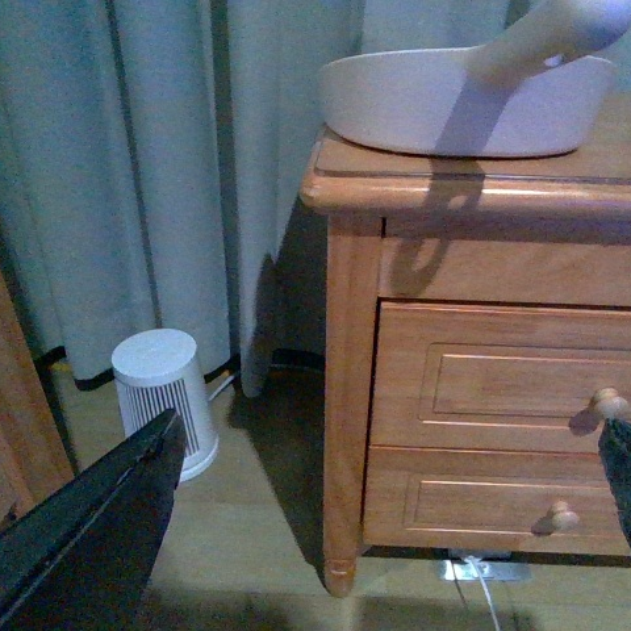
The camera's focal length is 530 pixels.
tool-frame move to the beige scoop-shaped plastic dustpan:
Right 0.10 m, up 0.03 m, forward 0.27 m
